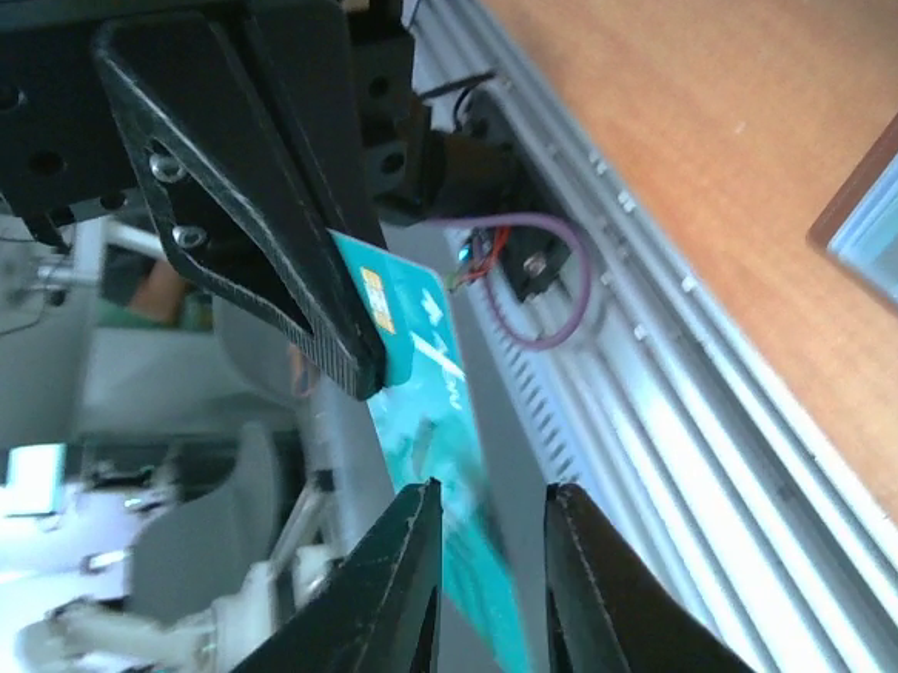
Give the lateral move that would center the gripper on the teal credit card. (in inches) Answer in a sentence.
The side-to-side move that centers the gripper on the teal credit card is 0.5 inches to the left.
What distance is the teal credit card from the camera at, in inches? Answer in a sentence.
Looking through the camera, the teal credit card is about 4.2 inches away.
